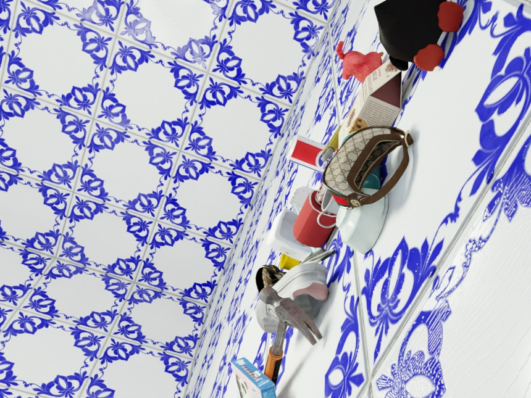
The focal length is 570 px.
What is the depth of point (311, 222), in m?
1.215
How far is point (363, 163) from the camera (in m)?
0.910
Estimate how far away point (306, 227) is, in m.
1.293
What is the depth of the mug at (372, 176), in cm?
105.8
